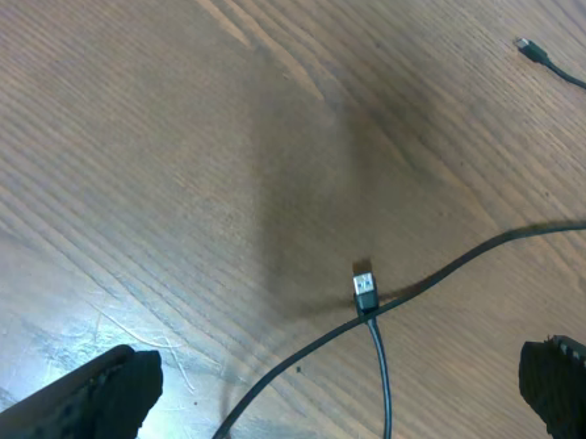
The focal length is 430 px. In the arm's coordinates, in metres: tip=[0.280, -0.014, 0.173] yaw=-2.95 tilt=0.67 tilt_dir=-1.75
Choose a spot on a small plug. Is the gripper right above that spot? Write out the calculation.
Small plug: at (536, 54)
Going straight down, the gripper lands at: (257, 312)
Gap right in the picture ≈ 0.218 m
Gap up in the picture ≈ 0.208 m
Picture right, in the arm's axes = (cos(yaw), sin(yaw)) = (cos(-2.95), sin(-2.95)) = (-0.982, -0.190)
Picture up, in the arm's axes = (-sin(yaw), cos(yaw)) = (0.190, -0.982)
Move = gap right × picture right + gap up × picture up = 0.218 × (-0.982, -0.190) + 0.208 × (0.190, -0.982) = (-0.175, -0.246) m
Target = tip + move = (0.280, -0.014) + (-0.175, -0.246) = (0.105, -0.260) m
Length of the move = √((-0.175)² + (-0.246)²) = 0.302 m
Lined up (within 0.02 m)? 0.302 ≥ 0.02, so no
